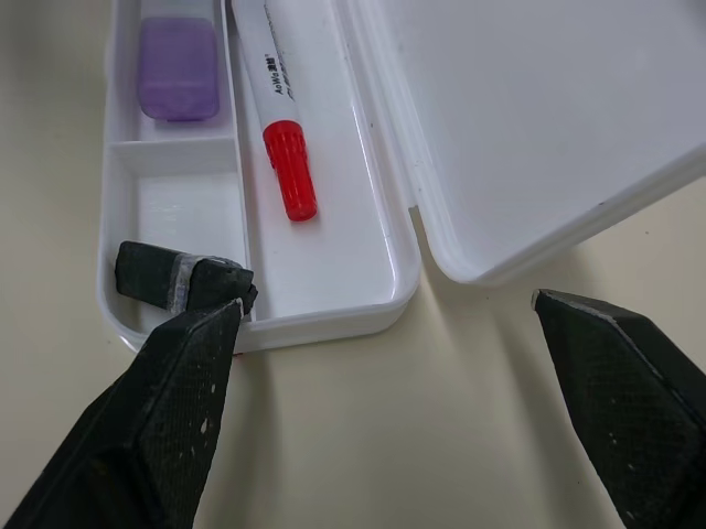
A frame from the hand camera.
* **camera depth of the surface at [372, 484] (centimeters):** 11.7
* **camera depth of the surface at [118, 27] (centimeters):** 15.4
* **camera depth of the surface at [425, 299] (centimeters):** 14.5
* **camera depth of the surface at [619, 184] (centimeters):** 8.7
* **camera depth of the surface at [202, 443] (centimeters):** 7.6
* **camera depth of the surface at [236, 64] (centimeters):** 17.0
